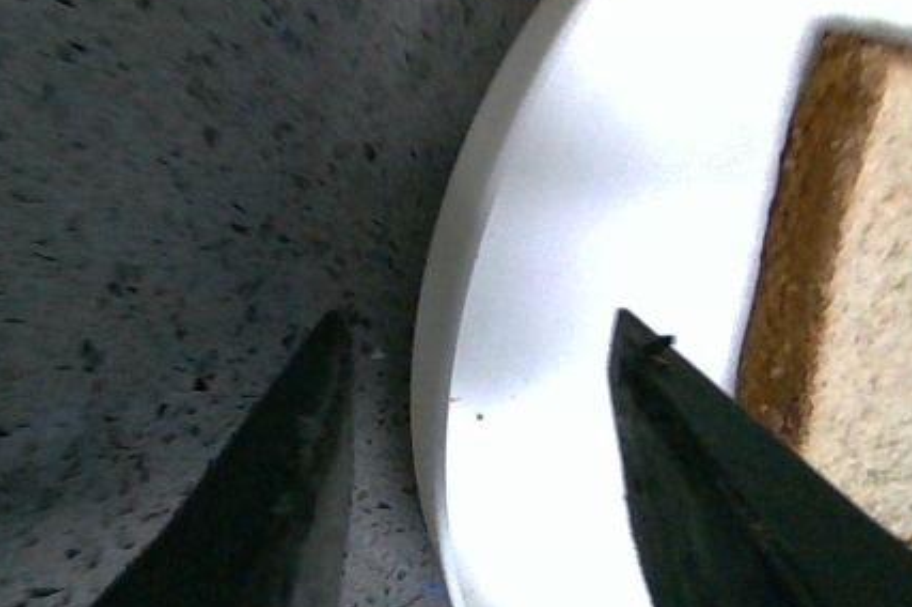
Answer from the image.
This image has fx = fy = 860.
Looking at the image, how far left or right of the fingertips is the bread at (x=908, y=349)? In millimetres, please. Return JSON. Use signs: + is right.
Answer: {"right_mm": 92}
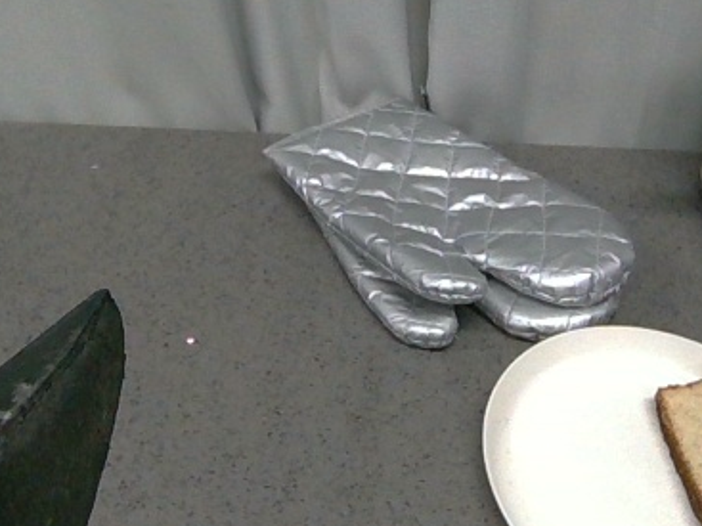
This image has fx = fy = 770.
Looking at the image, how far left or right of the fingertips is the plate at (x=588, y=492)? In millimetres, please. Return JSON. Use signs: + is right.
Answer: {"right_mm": 109}
